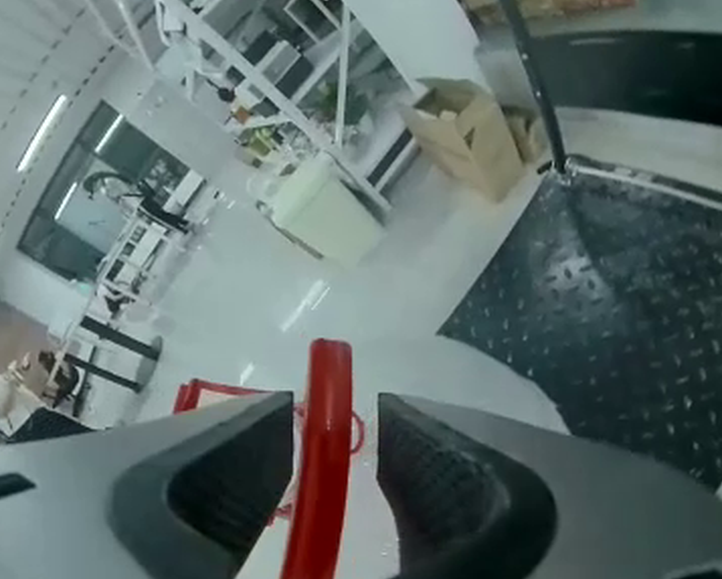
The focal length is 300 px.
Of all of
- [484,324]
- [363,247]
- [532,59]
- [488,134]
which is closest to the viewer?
[532,59]

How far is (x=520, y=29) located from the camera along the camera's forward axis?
385 millimetres

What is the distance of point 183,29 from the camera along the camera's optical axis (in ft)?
2.23

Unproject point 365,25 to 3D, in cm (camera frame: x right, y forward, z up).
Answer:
(3.5, 85.2, 93.7)

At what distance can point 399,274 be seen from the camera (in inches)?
43.99

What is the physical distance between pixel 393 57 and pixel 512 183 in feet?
2.09

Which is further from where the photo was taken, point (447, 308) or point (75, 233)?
point (75, 233)

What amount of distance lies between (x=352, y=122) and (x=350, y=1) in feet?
1.77

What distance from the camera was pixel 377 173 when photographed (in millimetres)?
1262

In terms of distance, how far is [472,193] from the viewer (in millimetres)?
1056

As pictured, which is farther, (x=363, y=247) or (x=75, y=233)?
(x=75, y=233)

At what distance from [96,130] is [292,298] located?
5.72 metres

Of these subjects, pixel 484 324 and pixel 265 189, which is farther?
pixel 265 189

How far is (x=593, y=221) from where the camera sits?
57.8 cm

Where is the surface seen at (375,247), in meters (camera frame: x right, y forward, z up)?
(0.060, 1.268, 0.172)

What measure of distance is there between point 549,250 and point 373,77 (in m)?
1.37

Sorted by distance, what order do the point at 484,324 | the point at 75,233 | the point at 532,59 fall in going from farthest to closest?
the point at 75,233 → the point at 484,324 → the point at 532,59

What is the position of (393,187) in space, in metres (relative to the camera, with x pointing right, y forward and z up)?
(0.155, 1.355, 0.469)

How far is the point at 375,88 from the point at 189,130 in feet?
14.89

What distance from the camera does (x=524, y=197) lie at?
907mm

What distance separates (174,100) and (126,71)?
3.542 ft

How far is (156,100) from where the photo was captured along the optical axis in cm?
386.7

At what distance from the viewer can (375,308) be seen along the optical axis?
1121mm
